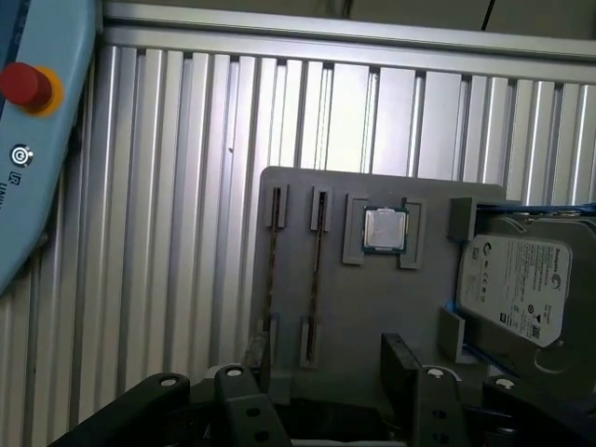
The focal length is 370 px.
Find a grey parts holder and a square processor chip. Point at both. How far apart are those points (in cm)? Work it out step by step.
Grey parts holder: pixel (372, 308), depth ≈ 30.8 cm
Square processor chip: pixel (382, 230), depth ≈ 29.5 cm
Difference across the image ≈ 6.6 cm
Depth difference = 30.8 - 29.5 = 1.3 cm
Total distance = sqrt(difference across the image^2 + depth difference^2) = sqrt(6.6^2 + 1.3^2) = 6.7 cm
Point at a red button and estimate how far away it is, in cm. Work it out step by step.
Location: (23, 84)
Edge pixels: (26, 64), (26, 106)
Size in the image = 106 - 64 = 42 px
Real size ≈ 2.8 cm
Distance = focal length * real size / size in the image = 370 * 2.8 / 42 = 24.7 cm
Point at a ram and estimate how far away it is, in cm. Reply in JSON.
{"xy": [317, 280], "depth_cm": 30.4}
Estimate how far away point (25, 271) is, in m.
0.312
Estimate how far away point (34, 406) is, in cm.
31.7
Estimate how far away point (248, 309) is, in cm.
31.4
